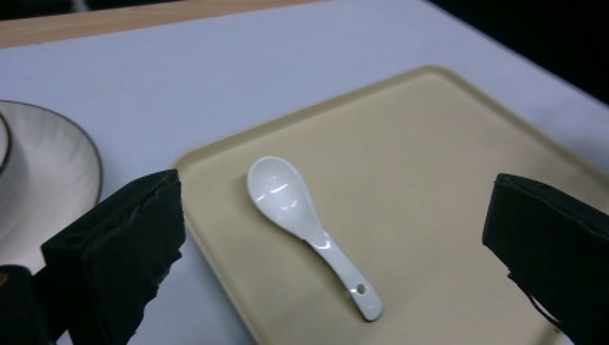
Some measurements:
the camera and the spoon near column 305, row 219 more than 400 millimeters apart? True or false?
False.
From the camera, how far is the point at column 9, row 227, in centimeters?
Around 17.2 centimeters.
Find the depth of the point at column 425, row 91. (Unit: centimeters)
Around 38.2 centimeters.
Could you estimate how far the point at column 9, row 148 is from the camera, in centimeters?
Around 15.8 centimeters.
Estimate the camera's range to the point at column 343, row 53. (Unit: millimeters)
Around 410 millimeters.
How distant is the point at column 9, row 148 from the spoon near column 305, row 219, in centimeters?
Around 17.3 centimeters.
